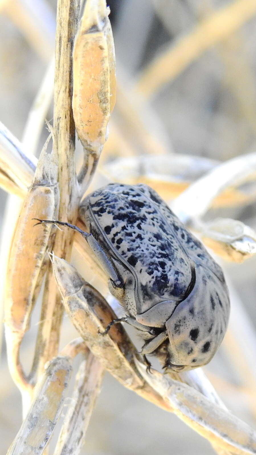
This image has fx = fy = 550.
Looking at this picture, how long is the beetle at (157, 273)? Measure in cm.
Approx. 2.0 centimetres

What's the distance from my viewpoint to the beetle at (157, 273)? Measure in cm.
Approx. 5.3 centimetres

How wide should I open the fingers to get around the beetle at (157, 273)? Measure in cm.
Approx. 1.3 centimetres

